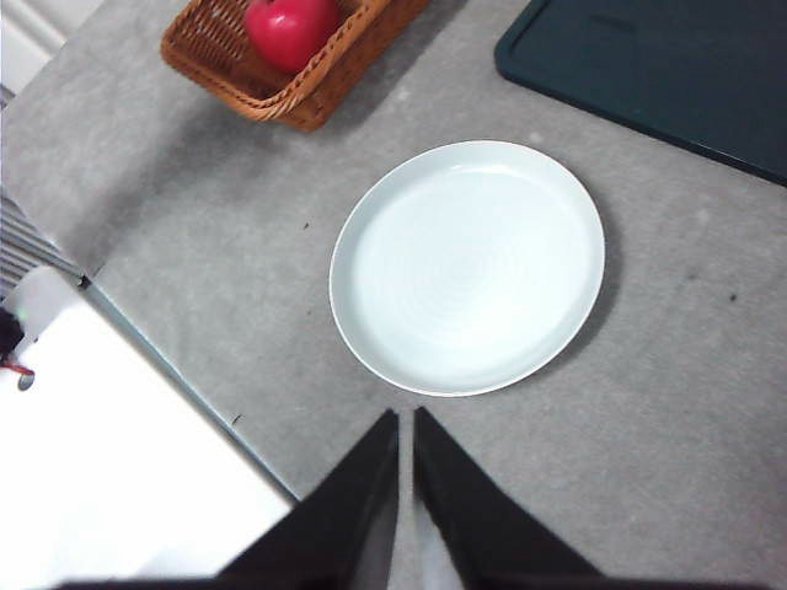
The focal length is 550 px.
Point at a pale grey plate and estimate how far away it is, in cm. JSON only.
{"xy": [467, 264], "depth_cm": 38.0}
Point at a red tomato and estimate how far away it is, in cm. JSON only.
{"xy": [288, 30], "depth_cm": 45.6}
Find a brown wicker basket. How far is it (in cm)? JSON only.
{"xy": [306, 91], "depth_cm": 42.0}
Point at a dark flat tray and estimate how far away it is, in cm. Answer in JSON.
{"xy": [664, 74], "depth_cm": 38.3}
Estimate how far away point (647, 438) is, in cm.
30.6
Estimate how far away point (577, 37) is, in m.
0.421
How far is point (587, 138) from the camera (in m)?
0.389
